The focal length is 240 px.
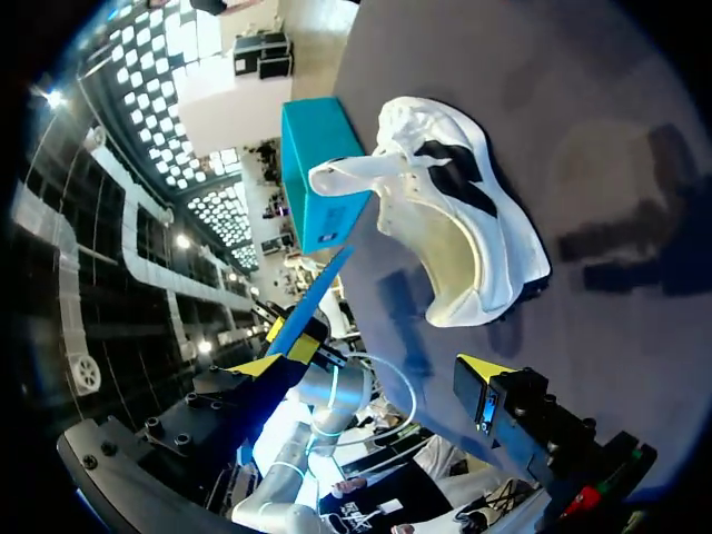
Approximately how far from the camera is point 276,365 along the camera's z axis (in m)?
0.095

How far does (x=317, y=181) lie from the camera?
8.06 inches

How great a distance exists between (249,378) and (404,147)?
0.219 metres

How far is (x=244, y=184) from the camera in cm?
618.9

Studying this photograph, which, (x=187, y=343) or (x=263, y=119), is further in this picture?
(x=187, y=343)

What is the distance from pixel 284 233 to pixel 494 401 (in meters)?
7.781

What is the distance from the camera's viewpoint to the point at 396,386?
0.715m

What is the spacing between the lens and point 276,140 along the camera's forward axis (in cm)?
560.5

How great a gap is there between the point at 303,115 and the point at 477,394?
578mm

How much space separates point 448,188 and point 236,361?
804.7cm

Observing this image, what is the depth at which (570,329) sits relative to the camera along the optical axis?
166 millimetres

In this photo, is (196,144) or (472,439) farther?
(196,144)

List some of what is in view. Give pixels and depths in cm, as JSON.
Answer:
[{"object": "insole", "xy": [314, 292], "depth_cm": 16.4}]

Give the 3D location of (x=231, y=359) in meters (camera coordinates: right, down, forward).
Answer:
(-4.447, 2.749, 6.137)

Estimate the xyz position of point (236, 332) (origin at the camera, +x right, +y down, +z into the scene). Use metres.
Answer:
(-4.445, 1.923, 6.614)

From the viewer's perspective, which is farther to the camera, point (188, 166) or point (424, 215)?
point (188, 166)

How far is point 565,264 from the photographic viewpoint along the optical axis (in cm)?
16.1

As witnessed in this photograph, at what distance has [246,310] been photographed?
23.295 feet
